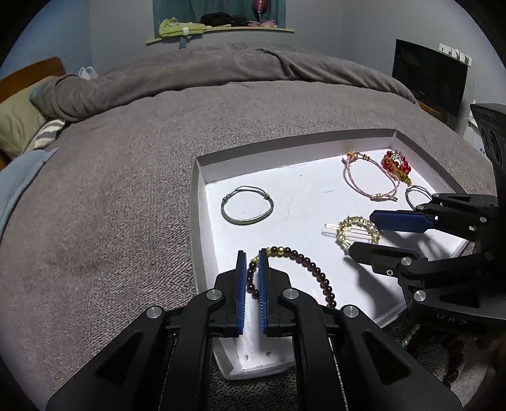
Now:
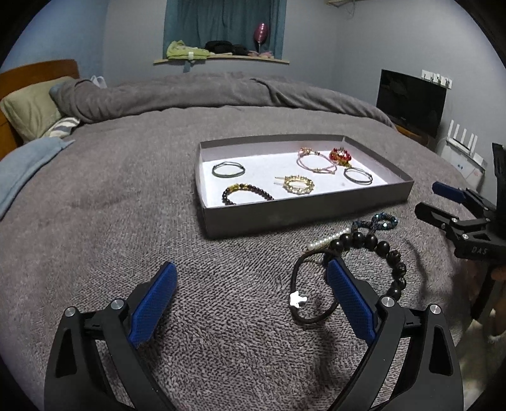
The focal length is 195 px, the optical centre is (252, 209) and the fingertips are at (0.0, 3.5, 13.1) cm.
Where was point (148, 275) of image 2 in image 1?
out of view
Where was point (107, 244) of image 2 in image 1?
[90, 356]
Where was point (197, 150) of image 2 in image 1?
[195, 167]
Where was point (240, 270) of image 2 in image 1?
out of view
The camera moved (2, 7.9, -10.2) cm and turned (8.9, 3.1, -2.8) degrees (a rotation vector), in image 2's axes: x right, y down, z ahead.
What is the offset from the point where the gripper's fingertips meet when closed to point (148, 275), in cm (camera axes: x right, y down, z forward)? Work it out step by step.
Same point in image 1: out of view, so can't triangulate
Depth by eye ≈ 12.2 cm
Right of the camera ≈ -7.6 cm
Down from the camera ≈ 4.8 cm
Offset = (right, down, depth) - fingertips = (-7.6, 4.8, 12.2) - (0.0, 3.5, 13.1) = (-7.6, 1.3, -0.9) cm
Would the fingertips close on that exact spot? no
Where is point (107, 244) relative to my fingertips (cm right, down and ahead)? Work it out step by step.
Same point in image 1: (90, 356)
Lens distortion: too large to triangulate
Depth by eye ≈ 14.5 cm
Right of the camera ≈ -13.7 cm
Down from the camera ≈ 3.3 cm
Offset = (right, down, depth) - fingertips = (-13.7, 3.3, 14.5) - (0.0, 3.5, 13.1) = (-13.7, -0.2, 1.4) cm
Would the fingertips close on that exact spot? no
